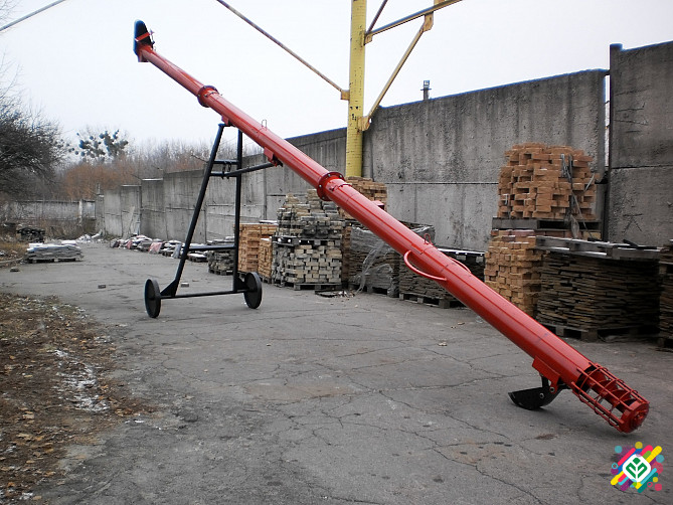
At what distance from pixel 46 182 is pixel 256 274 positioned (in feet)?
72.1

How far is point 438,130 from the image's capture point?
15.4 m

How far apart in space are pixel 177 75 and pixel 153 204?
92.5 feet

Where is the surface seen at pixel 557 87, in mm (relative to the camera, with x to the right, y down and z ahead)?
(4499, -3364, 12183)

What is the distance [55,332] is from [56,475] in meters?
5.32

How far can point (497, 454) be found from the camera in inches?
175

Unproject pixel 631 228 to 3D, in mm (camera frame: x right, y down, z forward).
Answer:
(5250, -421, 10675)

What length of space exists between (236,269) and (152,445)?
21.2 feet

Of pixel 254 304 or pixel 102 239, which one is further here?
pixel 102 239

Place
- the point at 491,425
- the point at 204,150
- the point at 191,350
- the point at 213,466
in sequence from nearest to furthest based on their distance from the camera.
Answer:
the point at 213,466 < the point at 491,425 < the point at 191,350 < the point at 204,150

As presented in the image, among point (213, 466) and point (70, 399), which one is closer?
point (213, 466)

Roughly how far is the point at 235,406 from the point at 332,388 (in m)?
1.08

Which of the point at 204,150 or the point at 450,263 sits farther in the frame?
the point at 204,150

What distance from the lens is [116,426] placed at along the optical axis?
4931 mm

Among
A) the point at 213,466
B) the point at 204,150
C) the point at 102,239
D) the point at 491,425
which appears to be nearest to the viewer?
the point at 213,466

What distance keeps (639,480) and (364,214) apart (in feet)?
12.2

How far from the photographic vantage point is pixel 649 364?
7340 millimetres

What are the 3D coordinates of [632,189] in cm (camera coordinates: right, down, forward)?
(525, -112, 1064)

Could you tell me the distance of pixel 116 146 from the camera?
77.8 meters

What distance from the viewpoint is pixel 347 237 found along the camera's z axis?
14.9m

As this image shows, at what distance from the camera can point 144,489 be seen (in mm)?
3765

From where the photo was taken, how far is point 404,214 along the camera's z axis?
16623mm

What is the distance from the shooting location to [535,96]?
12.7 m
